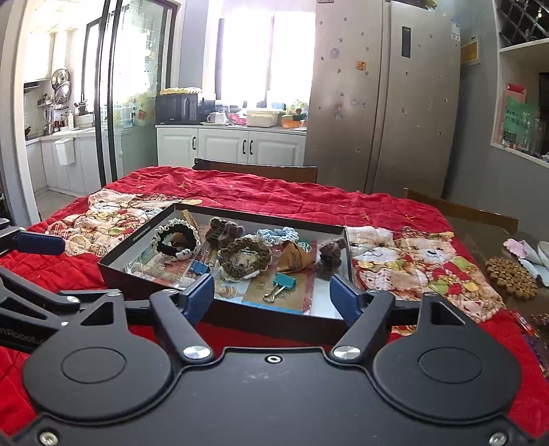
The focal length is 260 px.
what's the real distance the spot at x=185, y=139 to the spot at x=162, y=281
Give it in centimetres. My estimate is 197.1 centimetres.
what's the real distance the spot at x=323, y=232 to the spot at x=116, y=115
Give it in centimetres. My estimate is 210.4 centimetres.
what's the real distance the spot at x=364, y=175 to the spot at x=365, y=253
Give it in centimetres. My estimate is 115.2 centimetres.
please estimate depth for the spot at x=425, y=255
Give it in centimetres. Around 41.3 centimetres.
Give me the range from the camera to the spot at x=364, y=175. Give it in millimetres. Around 1458 millimetres.
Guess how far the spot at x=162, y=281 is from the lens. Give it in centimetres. Its depth is about 31.4 centimetres.
